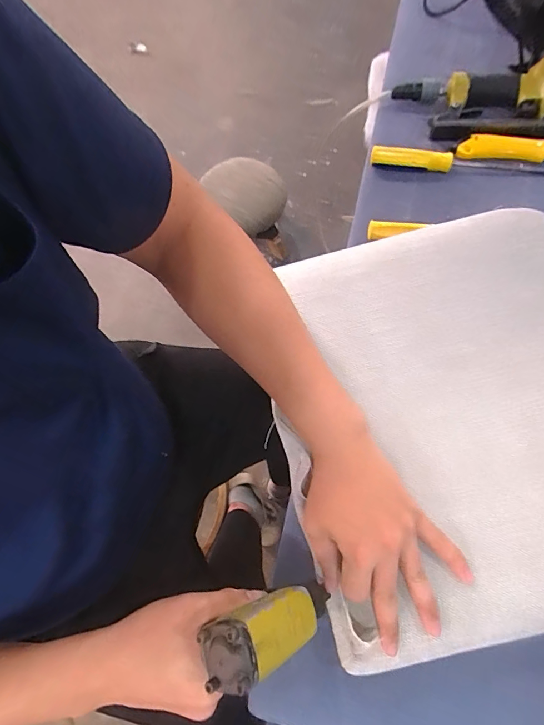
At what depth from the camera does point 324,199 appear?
1.670 meters

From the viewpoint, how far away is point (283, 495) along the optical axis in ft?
3.672

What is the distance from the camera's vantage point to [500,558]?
1.069ft

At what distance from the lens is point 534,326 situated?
405 mm

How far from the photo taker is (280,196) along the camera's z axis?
56.39 inches

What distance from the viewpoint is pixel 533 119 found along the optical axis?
1.902 feet

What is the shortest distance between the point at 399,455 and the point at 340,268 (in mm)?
228

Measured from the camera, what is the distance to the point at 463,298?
1.383 feet

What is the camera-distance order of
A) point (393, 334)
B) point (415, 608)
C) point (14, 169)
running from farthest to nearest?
point (393, 334)
point (415, 608)
point (14, 169)

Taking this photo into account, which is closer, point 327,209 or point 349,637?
point 349,637

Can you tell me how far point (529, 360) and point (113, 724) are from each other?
1.431 meters

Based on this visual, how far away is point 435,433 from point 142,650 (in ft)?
1.074

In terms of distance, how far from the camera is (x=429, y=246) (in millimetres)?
456

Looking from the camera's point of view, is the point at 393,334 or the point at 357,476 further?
the point at 393,334

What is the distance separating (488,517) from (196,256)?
0.360m

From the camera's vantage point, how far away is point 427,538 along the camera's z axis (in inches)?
12.81

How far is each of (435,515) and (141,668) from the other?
0.285 metres

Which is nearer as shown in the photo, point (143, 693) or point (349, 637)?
point (143, 693)

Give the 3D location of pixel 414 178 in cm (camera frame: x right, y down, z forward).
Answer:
(22.0, -27.4, 59.8)

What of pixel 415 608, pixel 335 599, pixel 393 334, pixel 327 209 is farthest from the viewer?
pixel 327 209

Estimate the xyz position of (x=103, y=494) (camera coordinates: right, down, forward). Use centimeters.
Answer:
(-15.2, 12.3, 34.5)

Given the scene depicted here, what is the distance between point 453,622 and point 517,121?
2.270ft

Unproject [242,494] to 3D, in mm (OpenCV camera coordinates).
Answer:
(-75, 362, 992)
